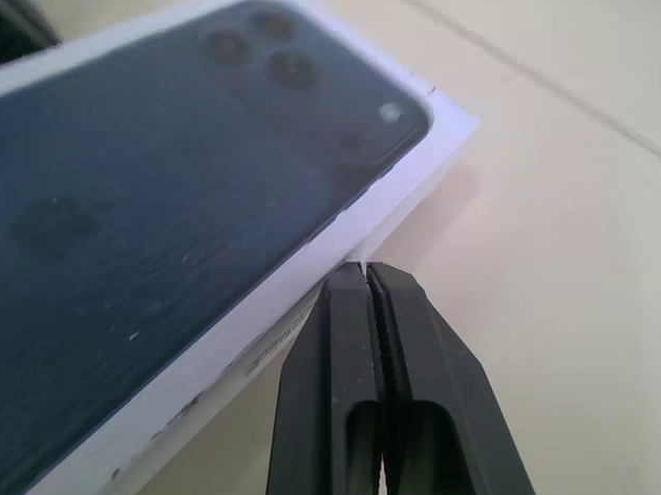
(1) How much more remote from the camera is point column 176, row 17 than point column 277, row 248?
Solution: Looks like 2.6 cm.
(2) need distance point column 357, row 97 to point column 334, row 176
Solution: ~3.3 cm
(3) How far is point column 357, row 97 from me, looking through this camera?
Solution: 12.7 cm, roughly.
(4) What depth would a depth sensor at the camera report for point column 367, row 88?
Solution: It's about 13.0 cm away.
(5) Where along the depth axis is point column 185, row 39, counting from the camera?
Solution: Approximately 11.8 cm.
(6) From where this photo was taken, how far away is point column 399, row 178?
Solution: Maybe 11.6 cm.
